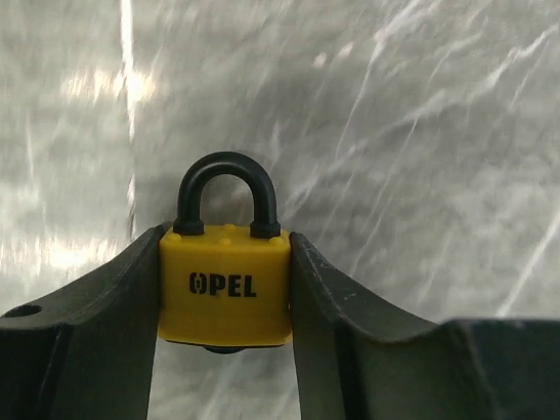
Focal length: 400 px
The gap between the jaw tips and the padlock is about 24 mm.
